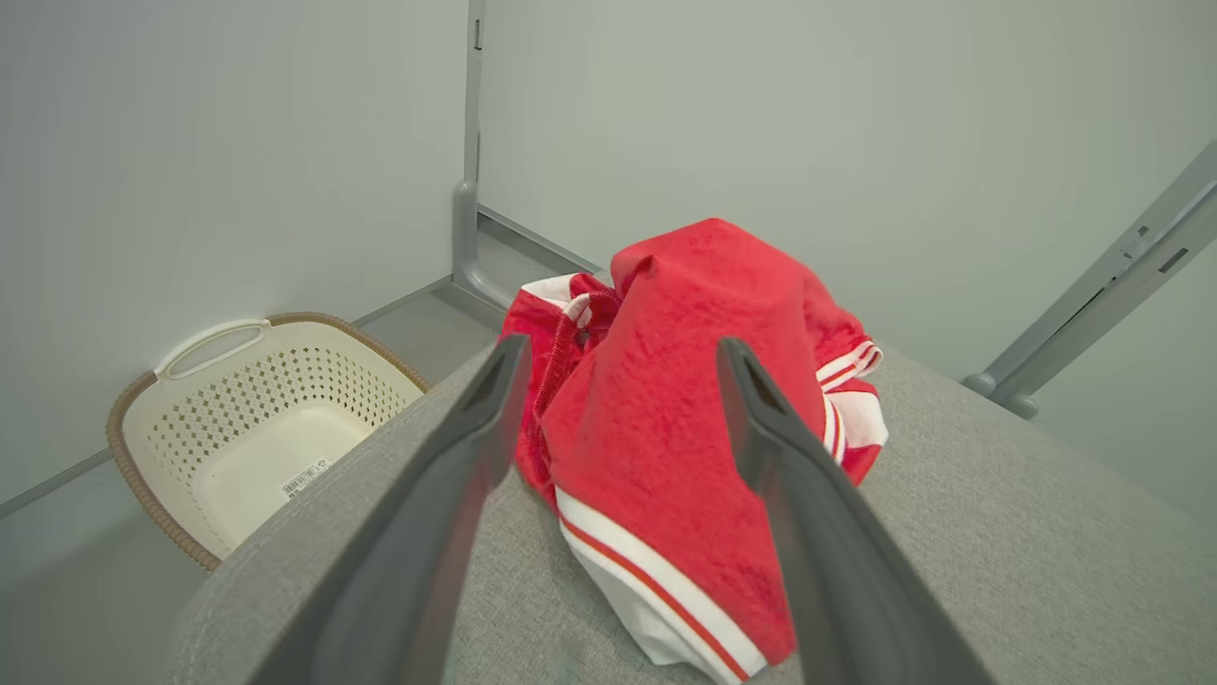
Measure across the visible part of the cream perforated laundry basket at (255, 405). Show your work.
Real size: about 26.0 cm
Endpoints: (141, 502), (351, 326)
Size in the image = sqrt((351 - 141)^2 + (502 - 326)^2) = 274 px
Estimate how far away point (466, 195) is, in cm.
69.1
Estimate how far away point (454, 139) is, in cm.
63.3
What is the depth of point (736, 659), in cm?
17.5
